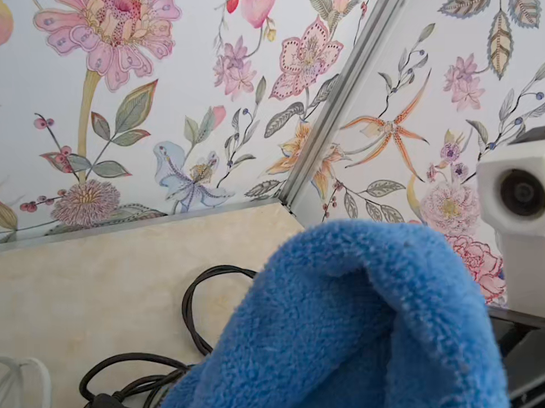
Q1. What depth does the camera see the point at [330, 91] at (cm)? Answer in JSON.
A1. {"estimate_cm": 83.3}

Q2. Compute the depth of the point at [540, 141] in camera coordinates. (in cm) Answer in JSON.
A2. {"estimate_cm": 13.1}

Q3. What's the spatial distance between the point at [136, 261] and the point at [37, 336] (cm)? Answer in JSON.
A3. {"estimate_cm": 16.2}

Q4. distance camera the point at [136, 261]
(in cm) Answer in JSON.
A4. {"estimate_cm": 58.7}

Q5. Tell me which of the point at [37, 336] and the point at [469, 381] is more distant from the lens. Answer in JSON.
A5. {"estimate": "point at [37, 336]"}

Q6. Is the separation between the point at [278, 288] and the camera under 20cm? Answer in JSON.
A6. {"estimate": true}

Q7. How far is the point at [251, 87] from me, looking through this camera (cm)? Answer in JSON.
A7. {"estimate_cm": 67.3}

